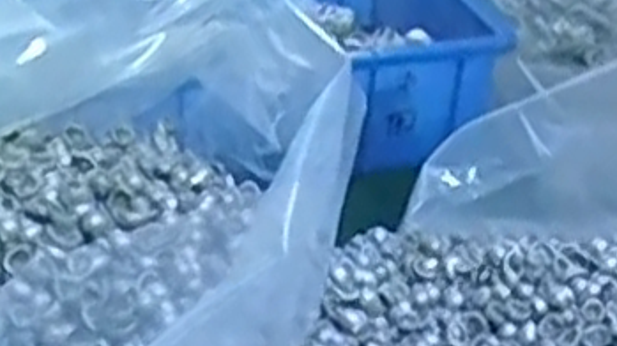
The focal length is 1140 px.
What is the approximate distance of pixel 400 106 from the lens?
0.67m

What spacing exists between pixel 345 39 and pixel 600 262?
27.8cm

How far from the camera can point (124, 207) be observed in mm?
475

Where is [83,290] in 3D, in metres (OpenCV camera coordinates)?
(-0.085, 0.045, 0.437)

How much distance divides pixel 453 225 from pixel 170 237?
0.16 m

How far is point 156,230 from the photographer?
467 mm

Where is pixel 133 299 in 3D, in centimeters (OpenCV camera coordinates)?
(-6.7, 4.8, 43.9)

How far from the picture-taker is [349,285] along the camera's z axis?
1.656 feet

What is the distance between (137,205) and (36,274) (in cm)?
6.0

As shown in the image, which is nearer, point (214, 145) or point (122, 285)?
point (122, 285)

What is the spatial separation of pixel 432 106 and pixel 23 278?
1.046ft

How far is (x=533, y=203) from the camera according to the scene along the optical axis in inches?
21.99

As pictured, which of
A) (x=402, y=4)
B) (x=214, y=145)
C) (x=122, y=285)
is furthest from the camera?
(x=402, y=4)

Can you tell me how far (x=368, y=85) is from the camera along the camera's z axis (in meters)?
0.65

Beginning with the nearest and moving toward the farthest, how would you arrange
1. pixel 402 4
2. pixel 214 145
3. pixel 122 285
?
pixel 122 285
pixel 214 145
pixel 402 4

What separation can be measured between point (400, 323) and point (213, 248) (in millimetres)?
94

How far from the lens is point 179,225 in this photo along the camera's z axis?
476 mm

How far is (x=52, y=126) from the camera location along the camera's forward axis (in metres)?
0.54

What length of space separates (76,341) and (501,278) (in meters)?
0.21

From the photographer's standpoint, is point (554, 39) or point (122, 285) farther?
point (554, 39)

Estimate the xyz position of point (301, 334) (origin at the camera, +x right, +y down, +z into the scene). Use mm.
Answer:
(-3, 66, 468)

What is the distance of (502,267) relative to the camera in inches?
21.35
